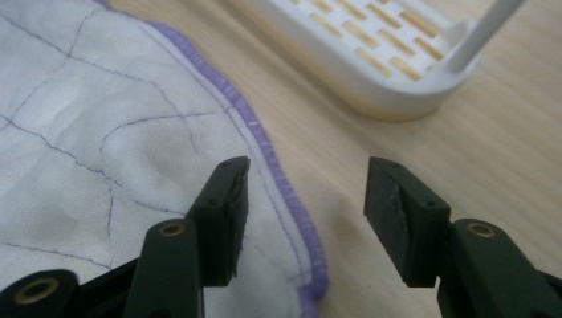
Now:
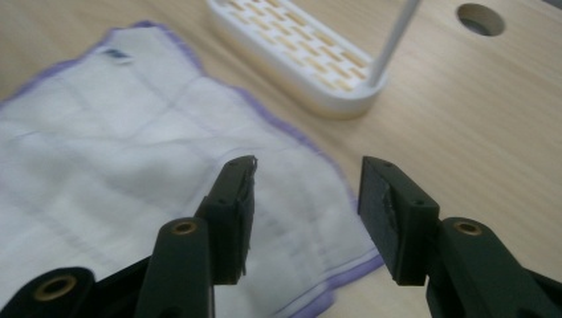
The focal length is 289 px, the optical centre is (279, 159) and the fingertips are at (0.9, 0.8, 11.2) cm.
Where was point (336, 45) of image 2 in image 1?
[392, 2]
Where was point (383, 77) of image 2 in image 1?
[475, 58]
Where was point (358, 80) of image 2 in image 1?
[429, 59]
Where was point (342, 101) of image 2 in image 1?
[405, 96]
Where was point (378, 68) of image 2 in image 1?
[471, 46]
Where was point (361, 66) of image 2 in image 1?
[431, 36]
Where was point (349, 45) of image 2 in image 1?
[414, 2]
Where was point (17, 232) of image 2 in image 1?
out of view
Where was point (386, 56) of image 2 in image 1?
[489, 30]
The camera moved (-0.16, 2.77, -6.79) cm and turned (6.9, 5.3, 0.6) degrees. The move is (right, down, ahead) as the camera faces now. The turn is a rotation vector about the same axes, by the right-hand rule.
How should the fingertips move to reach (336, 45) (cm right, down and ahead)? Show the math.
In image 1: (392, 2)
Lens distortion: small
Corrected for the turn = (392, 2) rotated by (-6.9, -5.3, -0.6) degrees = (356, 47)
Disparity in x = 356 - 336 = 20 px
Pixels from centre = 356 - 279 = 77 px
Depth = (focal length * move right - pixels from centre * move ahead) / disparity = (289 * (-0.16) - 77 * (-6.79)) / 20 = (-46.24 - (-522.83)) / 20 = 476.59 / 20 = 23.8 cm
Right of the camera = (x - centre x) * depth / focal length = (336 - 279) * 23.8 / 289 = 4.7 cm
Down from the camera = (y - centre y) * depth / focal length = (45 - 159) * 23.8 / 289 = -9.4 cm
Offset = (right, down, depth) - fingertips = (4.7, -9.4, 23.8) - (0.9, 0.8, 11.2) = (3.8, -10.2, 12.6) cm
Between the fingers? no
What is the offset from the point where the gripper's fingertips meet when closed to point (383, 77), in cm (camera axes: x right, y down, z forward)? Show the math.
In image 1: (475, 58)
Lens distortion: small
Corrected for the turn = (475, 58) rotated by (-6.9, -5.3, -0.6) degrees = (432, 98)
Disparity in x = 432 - 383 = 49 px
Pixels from centre = 432 - 279 = 153 px
Depth = (focal length * move right - pixels from centre * move ahead) / disparity = (289 * (-0.16) - 153 * (-6.79)) / 49 = (-46.24 - (-1038.87)) / 49 = 992.63 / 49 = 20.3 cm
Right of the camera = (x - centre x) * depth / focal length = (383 - 279) * 20.3 / 289 = 7.3 cm
Down from the camera = (y - centre y) * depth / focal length = (77 - 159) * 20.3 / 289 = -5.8 cm
Offset = (right, down, depth) - fingertips = (7.3, -5.8, 20.3) - (0.9, 0.8, 11.2) = (6.4, -6.6, 9.1) cm
Between the fingers? no
